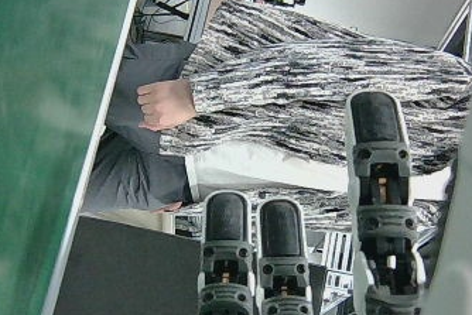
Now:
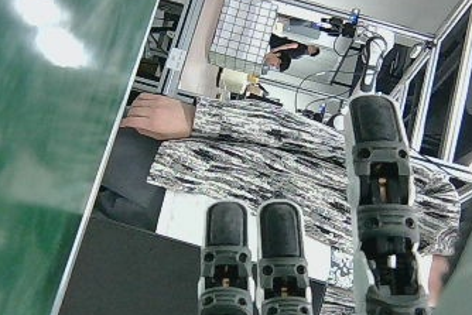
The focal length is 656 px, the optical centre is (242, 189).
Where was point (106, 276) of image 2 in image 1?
[116, 276]
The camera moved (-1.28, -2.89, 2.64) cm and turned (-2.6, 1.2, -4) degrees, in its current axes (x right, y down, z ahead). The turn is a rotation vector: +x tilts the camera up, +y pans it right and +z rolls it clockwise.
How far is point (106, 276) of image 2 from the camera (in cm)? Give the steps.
Match in image 1: (116, 276)
Lens distortion: small
Corrected for the turn = (116, 276) rotated by (2.6, -1.2, 4) degrees = (98, 237)
Disparity in y = 237 - 276 = -39 px
Pixels from centre = 237 - 189 = 48 px
Depth = (focal length × move down - pixels from centre × move ahead) / disparity = (656 × (-2.89) - 48 × 2.64) / (-39) = (-1895.84 - 126.72) / (-39) = -2022.56 / (-39) = 51.9 cm
